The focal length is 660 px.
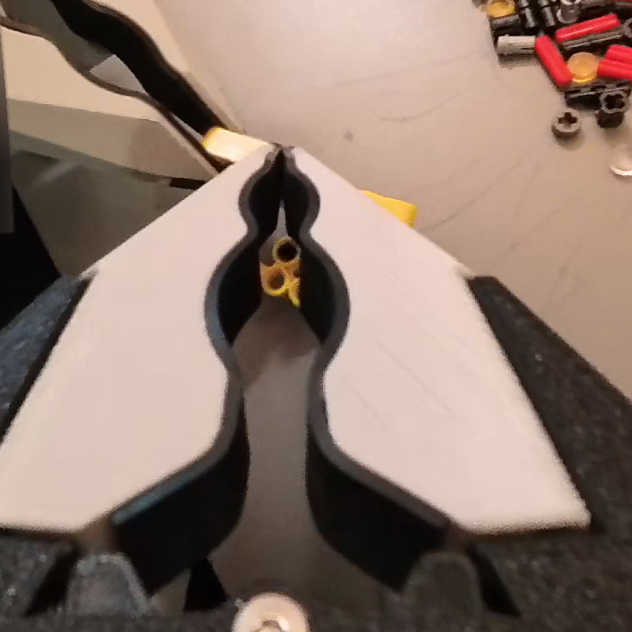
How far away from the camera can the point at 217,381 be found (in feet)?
0.266

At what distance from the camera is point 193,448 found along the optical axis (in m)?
0.074

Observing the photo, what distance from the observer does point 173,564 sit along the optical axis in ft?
0.247

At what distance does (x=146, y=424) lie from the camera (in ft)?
0.250

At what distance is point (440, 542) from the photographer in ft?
0.229

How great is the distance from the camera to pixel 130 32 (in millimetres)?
143

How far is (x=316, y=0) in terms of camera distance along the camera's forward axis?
0.202m

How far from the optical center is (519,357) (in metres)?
0.086

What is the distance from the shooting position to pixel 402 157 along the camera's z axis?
0.604ft
